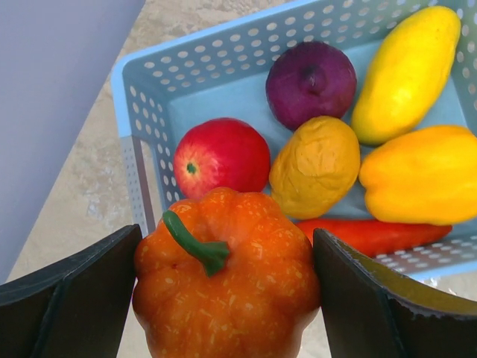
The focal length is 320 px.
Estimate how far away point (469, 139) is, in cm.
21.9
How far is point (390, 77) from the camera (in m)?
0.247
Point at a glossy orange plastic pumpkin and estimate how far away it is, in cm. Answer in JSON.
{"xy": [225, 299], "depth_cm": 10.4}
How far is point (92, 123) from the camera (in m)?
0.353
